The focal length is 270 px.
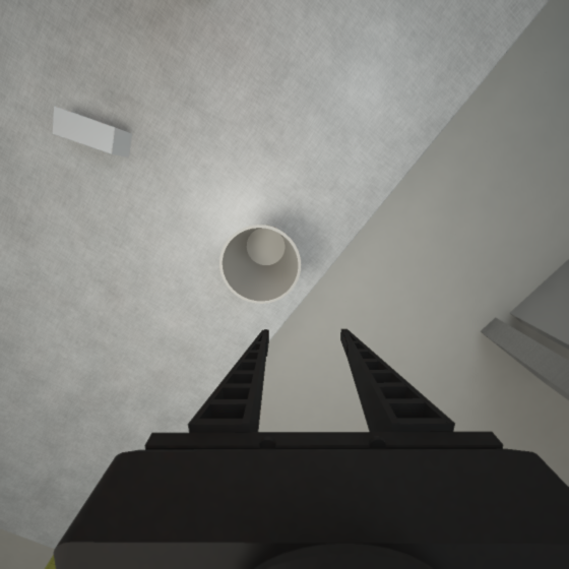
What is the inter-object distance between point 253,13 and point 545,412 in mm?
1923

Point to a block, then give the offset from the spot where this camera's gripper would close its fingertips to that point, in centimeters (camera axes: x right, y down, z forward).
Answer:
[90, 132], offset (-24.1, -21.1, 14.8)

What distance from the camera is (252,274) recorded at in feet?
1.217

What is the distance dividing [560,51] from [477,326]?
981 millimetres

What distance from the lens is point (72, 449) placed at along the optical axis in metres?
0.535

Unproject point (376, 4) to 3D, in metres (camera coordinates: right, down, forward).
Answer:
(0.107, -0.326, 0.317)

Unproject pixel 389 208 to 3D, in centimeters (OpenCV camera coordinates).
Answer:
(39.4, -28.4, 101.9)

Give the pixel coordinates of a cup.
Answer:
(260, 263)

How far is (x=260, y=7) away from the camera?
316 millimetres

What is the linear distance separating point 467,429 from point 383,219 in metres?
1.172

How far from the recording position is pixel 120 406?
50.2cm

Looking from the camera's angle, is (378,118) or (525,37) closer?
(378,118)

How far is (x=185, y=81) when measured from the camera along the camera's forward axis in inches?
13.36

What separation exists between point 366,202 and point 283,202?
0.118 metres

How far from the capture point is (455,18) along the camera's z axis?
322mm

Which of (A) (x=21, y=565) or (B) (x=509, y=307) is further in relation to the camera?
(A) (x=21, y=565)

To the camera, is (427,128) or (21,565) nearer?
(427,128)

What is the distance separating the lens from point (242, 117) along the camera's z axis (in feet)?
1.156

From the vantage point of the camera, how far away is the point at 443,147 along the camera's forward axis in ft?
3.129
